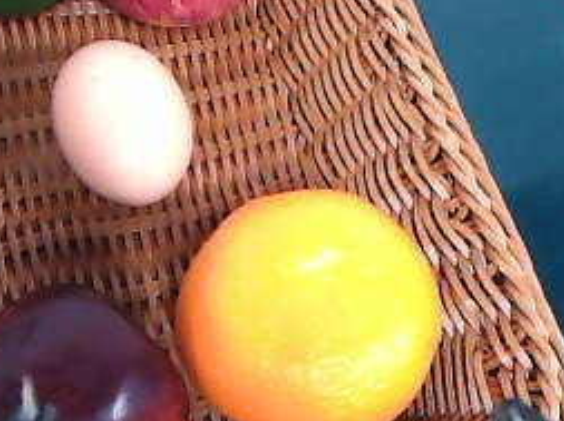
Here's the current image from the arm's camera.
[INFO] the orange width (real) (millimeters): 73
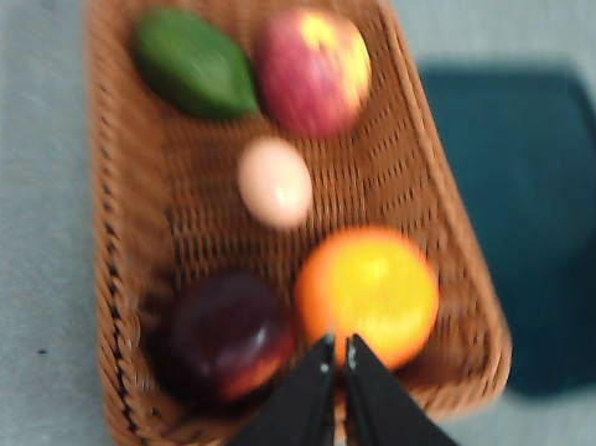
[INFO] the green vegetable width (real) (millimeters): 53
